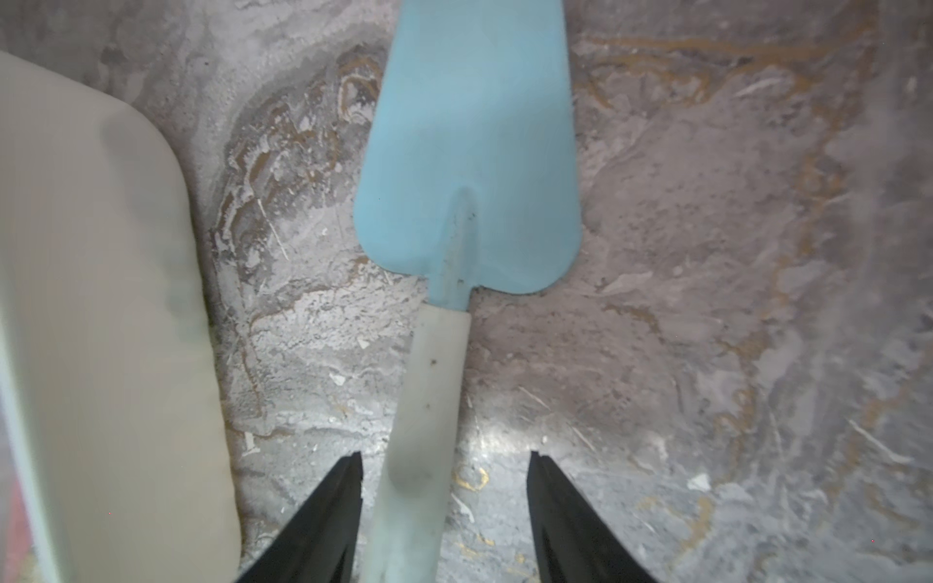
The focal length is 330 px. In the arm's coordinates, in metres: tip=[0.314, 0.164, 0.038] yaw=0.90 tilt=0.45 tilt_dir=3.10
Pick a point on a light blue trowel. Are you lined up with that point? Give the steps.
Light blue trowel: at (468, 209)
Spot straight below the gripper: (456, 457)
Offset right in the picture: about -0.001 m
Offset up in the picture: about 0.073 m
Picture right, in the arm's axes = (cos(yaw), sin(yaw)) = (cos(0.90), sin(0.90)) = (0.622, 0.783)
Picture up, in the arm's axes = (-sin(yaw), cos(yaw)) = (-0.783, 0.622)
Move = offset right * picture right + offset up * picture up = -0.001 * (0.622, 0.783) + 0.073 * (-0.783, 0.622) = (-0.058, 0.045) m
New position = tip + move = (0.314, 0.164) + (-0.058, 0.045) = (0.256, 0.209) m
Length of the move = sqrt((-0.058)^2 + 0.045^2) = 0.073 m
Lined up (within 0.02 m)? 0.073 >= 0.02, so no
